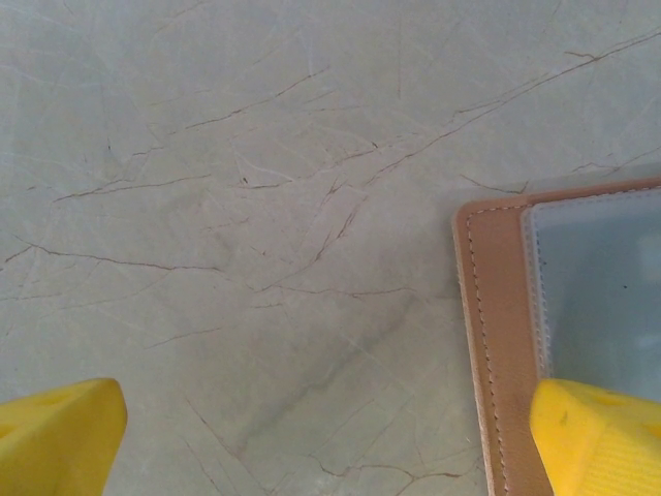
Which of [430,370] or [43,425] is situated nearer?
[43,425]

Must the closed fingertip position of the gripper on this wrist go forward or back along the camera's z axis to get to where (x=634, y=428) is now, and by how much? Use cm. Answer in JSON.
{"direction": "back", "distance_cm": 2.5}

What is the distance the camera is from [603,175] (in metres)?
0.10

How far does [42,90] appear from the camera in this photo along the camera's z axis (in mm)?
122

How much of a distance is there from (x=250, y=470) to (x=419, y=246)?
0.253 ft

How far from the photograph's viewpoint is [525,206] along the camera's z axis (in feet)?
0.34

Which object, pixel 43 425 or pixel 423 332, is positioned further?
pixel 423 332

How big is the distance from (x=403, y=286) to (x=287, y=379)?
0.04m

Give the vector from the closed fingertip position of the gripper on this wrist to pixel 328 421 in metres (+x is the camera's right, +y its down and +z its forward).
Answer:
(0.000, 0.011, 0.017)

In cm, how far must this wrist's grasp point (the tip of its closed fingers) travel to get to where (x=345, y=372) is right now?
1.7

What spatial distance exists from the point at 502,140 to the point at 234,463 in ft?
0.37

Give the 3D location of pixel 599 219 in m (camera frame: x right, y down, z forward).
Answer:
(0.068, -0.007, 0.099)

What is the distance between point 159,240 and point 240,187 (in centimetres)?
2.8

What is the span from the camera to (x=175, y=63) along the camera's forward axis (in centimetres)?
11.8

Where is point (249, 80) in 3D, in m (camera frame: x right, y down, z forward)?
(-0.021, -0.048, 0.115)

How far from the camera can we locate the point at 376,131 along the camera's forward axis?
11.1 cm

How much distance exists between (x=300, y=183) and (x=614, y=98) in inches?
3.34

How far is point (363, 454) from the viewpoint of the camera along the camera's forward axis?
0.11 meters

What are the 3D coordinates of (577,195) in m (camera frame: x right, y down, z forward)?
(0.065, -0.014, 0.103)

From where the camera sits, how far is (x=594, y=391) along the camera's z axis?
0.269ft

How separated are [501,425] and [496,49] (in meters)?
0.10

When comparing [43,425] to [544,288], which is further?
[544,288]

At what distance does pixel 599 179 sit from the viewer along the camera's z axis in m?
0.10

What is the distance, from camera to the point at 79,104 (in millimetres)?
121

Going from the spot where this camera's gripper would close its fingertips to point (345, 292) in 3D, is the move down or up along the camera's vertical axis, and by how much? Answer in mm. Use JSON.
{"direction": "up", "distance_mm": 23}
